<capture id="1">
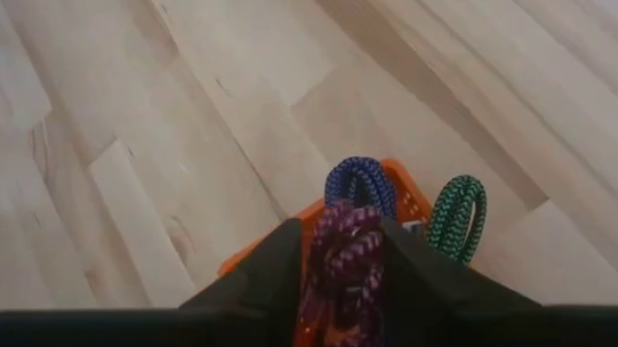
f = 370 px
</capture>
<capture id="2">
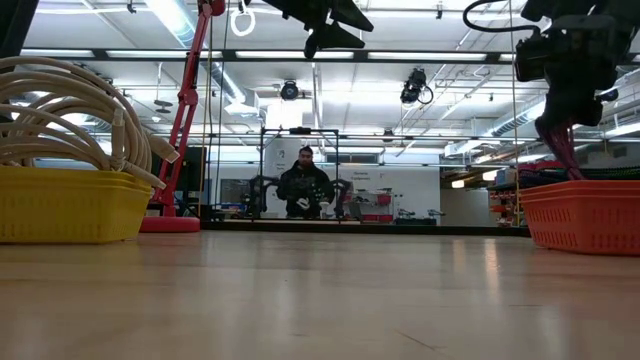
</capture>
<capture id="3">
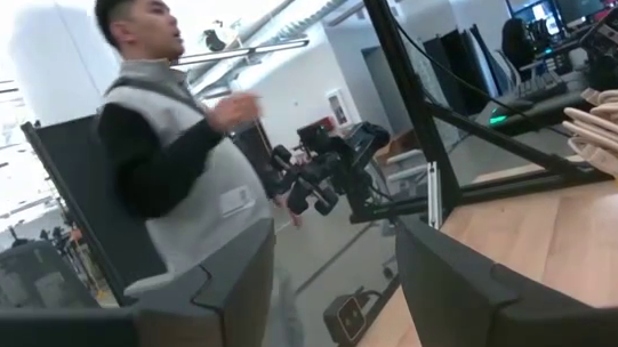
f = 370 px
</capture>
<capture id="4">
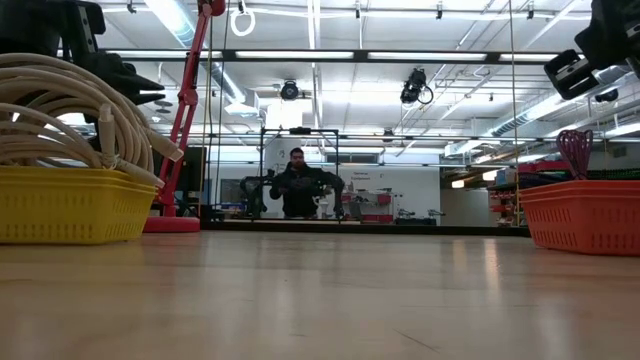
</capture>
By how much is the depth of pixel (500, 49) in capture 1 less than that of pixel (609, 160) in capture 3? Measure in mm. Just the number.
212
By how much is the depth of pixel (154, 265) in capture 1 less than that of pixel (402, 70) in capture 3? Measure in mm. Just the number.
456
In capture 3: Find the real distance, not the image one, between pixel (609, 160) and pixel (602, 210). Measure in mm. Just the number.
135
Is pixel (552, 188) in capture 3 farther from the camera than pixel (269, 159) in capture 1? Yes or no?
yes
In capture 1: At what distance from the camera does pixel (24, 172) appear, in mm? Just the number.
356
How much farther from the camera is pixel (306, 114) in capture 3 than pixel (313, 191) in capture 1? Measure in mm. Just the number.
4599
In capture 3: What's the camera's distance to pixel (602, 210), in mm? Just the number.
540
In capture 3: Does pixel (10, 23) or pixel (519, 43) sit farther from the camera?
pixel (519, 43)
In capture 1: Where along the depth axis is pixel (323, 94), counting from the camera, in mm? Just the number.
267
